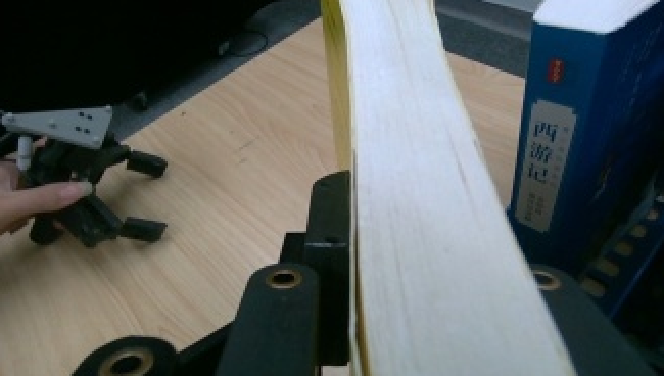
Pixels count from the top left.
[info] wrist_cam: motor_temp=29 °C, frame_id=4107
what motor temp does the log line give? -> 29 °C
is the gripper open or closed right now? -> partly open, closed around something thick
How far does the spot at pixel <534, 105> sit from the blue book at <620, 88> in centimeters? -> 4 centimetres
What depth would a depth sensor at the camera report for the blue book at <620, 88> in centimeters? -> 18 centimetres
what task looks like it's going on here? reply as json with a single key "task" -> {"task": "gripping a thick book at a table"}
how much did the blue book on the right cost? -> i can't tell the book's price from this photo.
